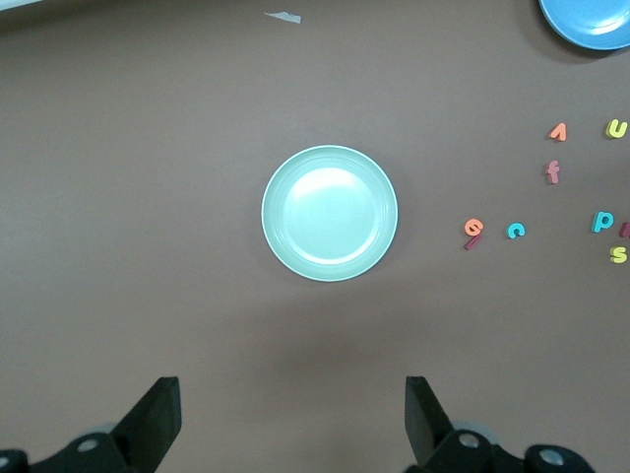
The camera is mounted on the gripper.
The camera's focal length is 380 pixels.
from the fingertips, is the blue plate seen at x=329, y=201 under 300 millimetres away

no

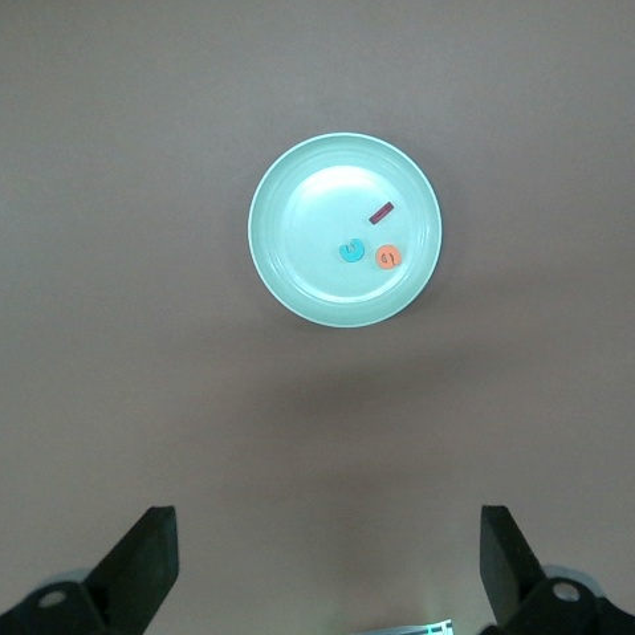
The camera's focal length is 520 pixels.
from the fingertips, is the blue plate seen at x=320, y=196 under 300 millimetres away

no

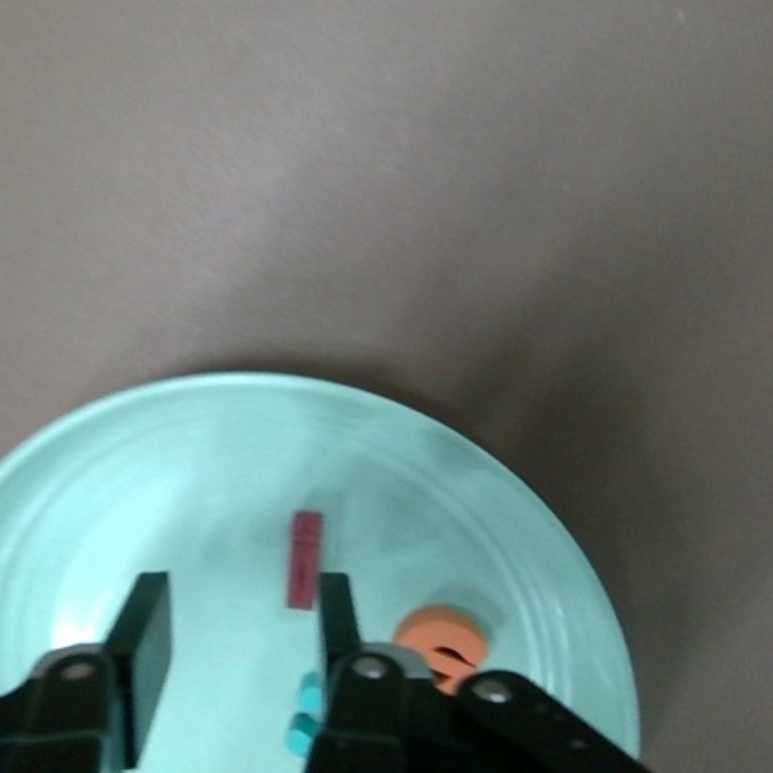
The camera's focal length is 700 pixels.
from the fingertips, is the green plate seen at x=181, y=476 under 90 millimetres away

yes

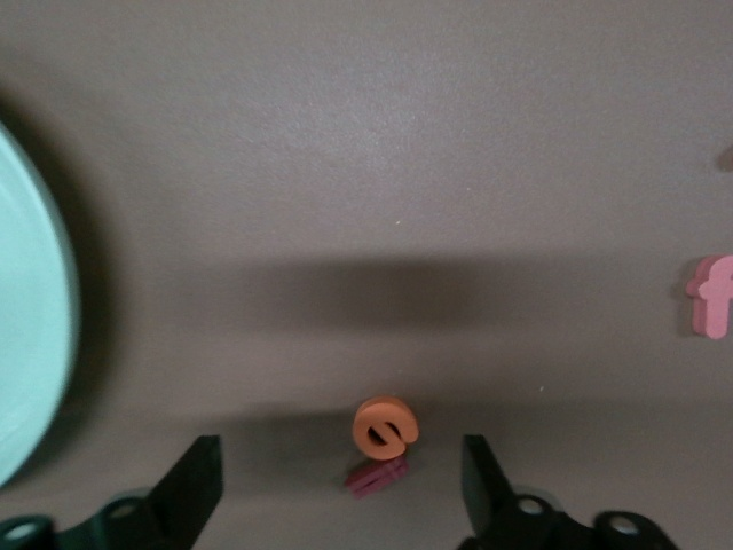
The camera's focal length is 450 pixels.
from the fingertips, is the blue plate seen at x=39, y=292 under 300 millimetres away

yes

